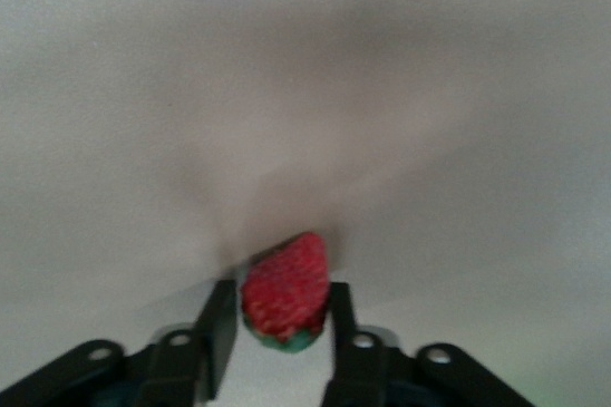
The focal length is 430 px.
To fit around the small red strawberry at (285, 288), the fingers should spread 0.029 metres.
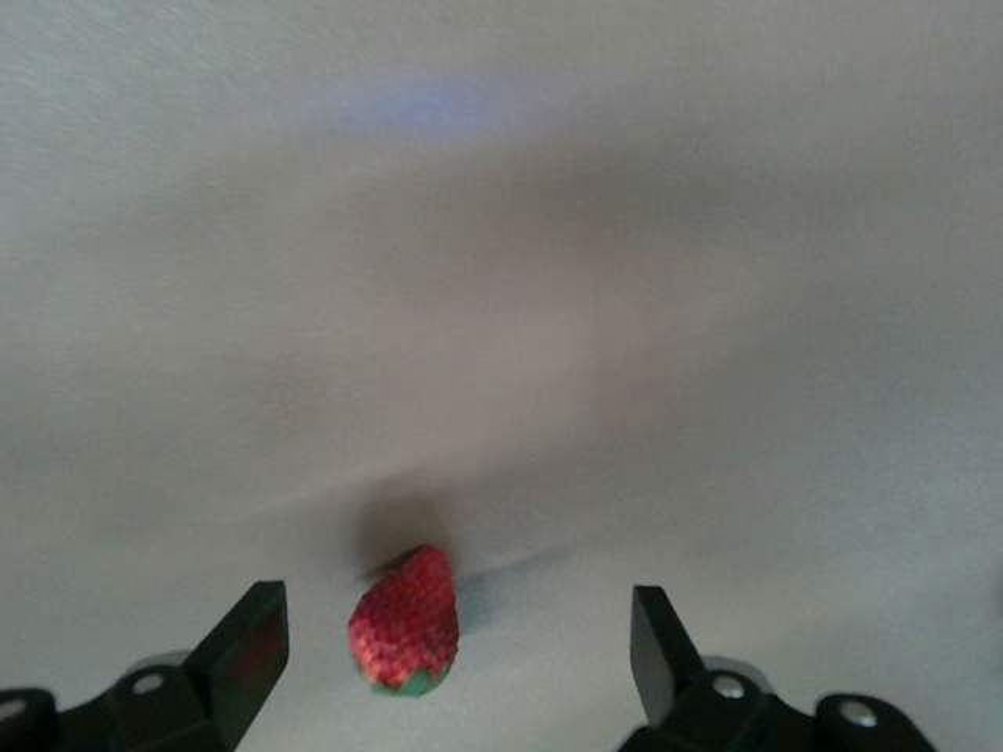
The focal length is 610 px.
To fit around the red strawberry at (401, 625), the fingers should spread 0.033 metres.
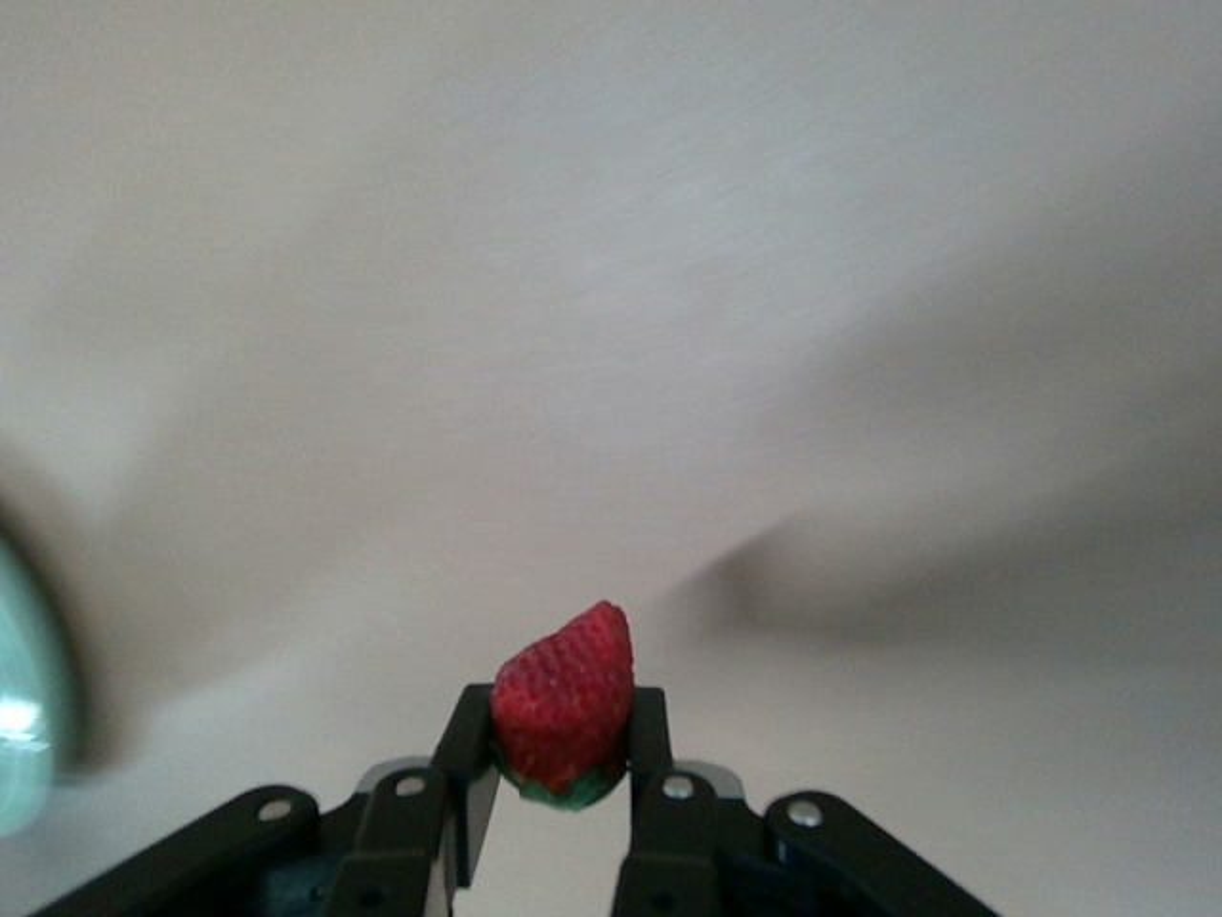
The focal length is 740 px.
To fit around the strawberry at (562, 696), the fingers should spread 0.027 metres.
